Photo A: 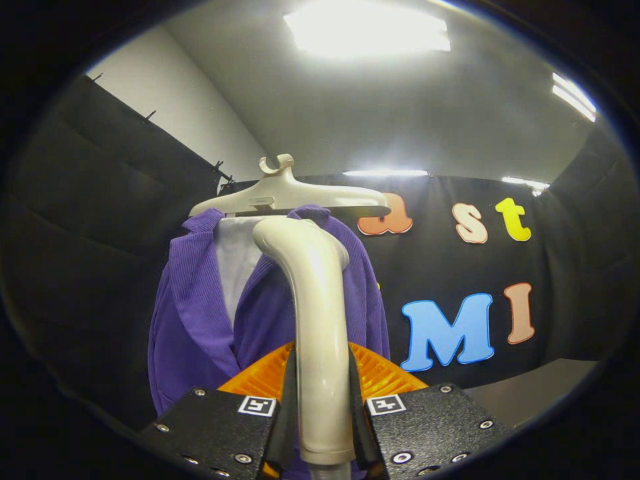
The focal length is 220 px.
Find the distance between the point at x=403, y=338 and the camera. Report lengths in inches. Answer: roughly 24.7 inches
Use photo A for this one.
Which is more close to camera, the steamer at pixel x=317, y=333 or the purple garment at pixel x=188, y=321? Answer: the steamer
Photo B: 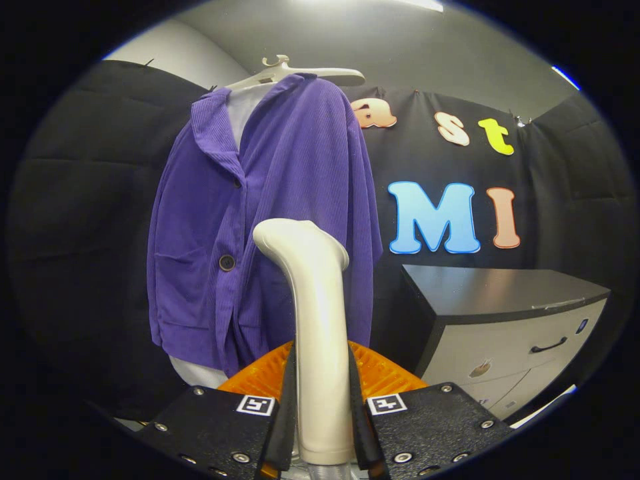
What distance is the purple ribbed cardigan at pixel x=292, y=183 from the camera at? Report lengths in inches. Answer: roughly 10.4 inches
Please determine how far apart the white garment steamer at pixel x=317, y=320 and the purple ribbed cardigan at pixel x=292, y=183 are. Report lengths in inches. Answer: roughly 8.0 inches
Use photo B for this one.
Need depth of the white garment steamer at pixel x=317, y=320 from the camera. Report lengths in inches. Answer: roughly 4.6 inches
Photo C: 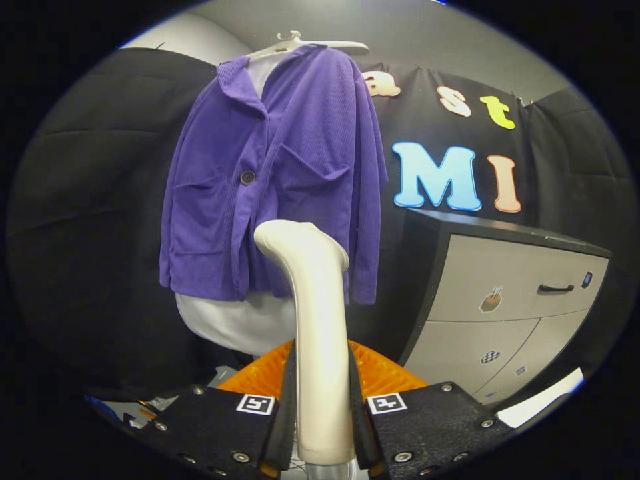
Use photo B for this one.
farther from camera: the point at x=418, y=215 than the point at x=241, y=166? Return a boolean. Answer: true
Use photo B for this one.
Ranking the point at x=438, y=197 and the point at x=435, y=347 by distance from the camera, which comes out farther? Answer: the point at x=438, y=197
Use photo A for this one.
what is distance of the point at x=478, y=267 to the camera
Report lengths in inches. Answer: roughly 26.6 inches
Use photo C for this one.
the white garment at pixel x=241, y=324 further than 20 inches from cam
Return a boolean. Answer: false
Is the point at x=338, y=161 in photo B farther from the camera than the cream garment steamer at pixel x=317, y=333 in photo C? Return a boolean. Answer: true
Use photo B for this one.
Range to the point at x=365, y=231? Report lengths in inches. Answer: roughly 10.9 inches
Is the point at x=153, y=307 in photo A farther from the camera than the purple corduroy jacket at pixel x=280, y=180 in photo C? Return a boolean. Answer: true
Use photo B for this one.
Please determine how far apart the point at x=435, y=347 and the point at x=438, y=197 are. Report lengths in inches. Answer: roughly 26.7 inches
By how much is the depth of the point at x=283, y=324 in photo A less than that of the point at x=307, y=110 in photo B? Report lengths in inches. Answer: 2.3 inches
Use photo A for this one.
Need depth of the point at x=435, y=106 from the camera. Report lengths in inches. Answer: roughly 61.4 inches
